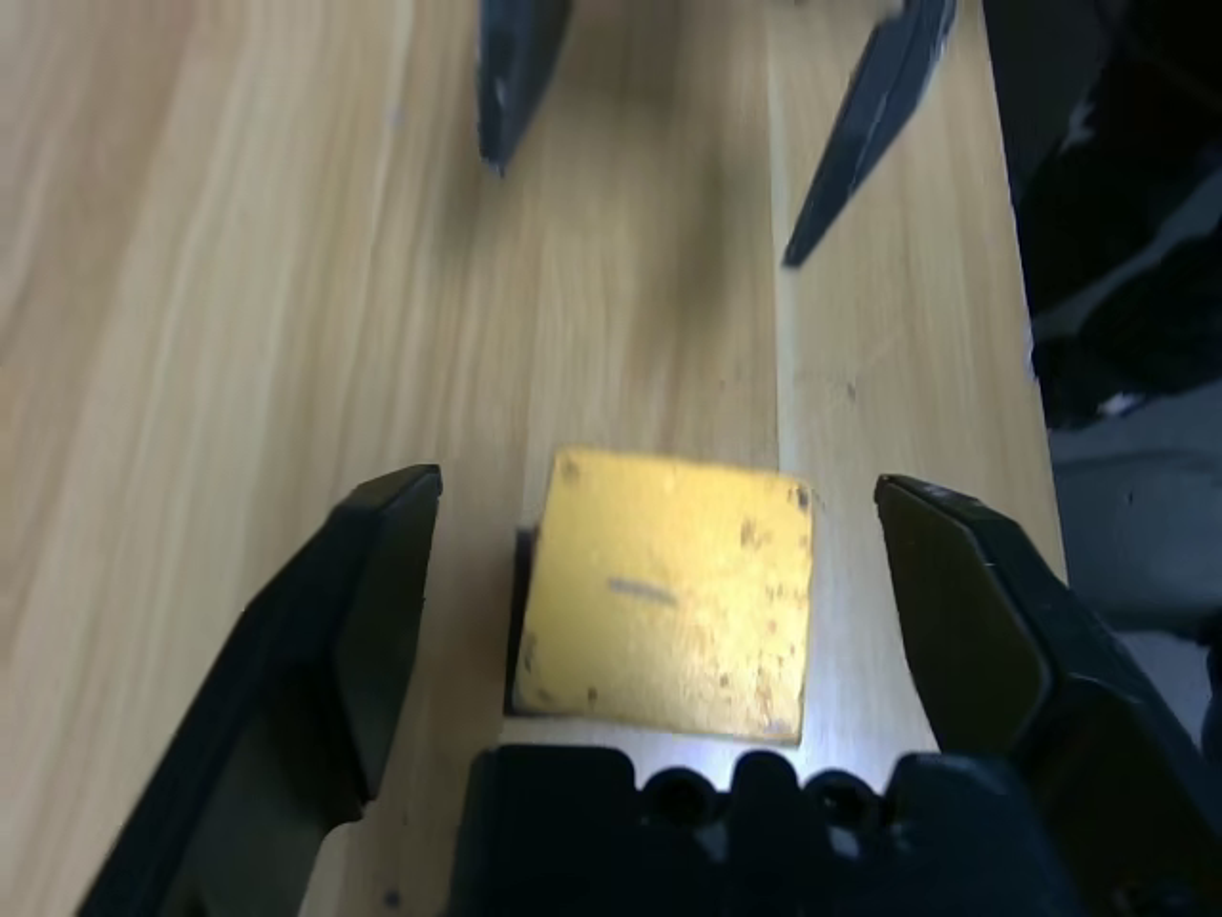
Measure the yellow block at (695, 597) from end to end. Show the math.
Real size ≈ 3.8 cm
Endpoints: (533, 576), (809, 613)
Size in the image = √((809 - 533)² + (613 - 576)²) = 278 px
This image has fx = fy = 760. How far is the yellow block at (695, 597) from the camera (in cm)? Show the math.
Depth = focal length × real size / size in the image = 760 × 3.8 / 278 = 10.4 cm
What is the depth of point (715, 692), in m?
0.099
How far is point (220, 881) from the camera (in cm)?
6.3
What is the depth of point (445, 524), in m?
0.225
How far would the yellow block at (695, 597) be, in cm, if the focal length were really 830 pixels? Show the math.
Depth = focal length × real size / size in the image = 830 × 3.8 / 278 = 11.3 cm
